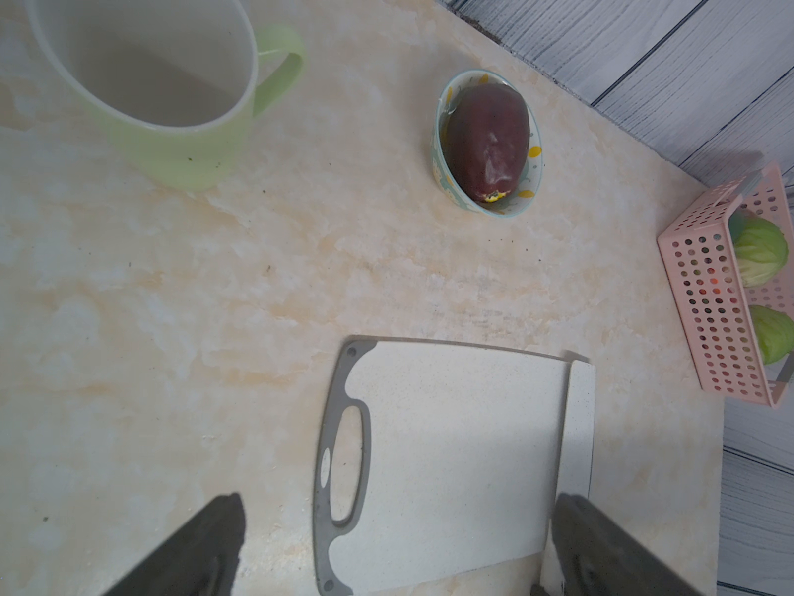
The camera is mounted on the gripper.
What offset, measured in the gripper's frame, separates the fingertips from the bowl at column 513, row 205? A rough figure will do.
5 inches to the right / 1 inch up / 10 inches forward
